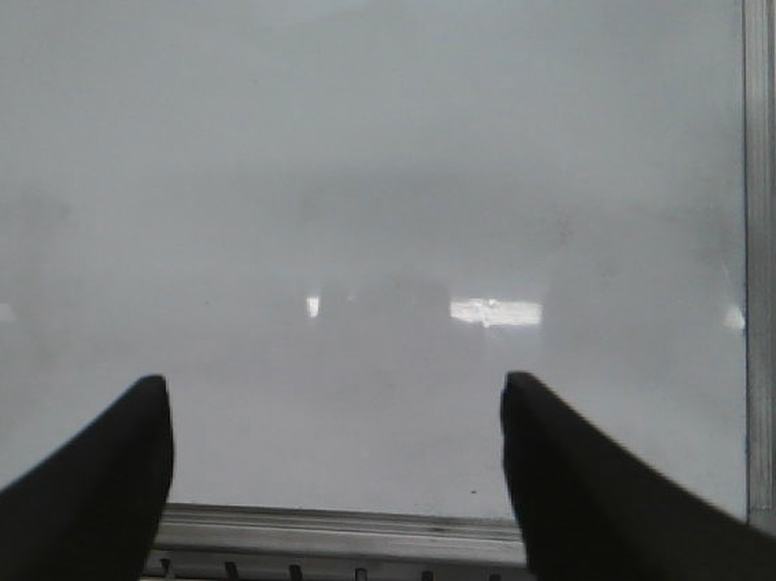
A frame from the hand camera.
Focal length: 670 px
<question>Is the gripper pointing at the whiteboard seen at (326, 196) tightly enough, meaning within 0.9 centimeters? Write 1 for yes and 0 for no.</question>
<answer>0</answer>
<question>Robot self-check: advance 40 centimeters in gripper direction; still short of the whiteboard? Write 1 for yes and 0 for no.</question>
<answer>0</answer>
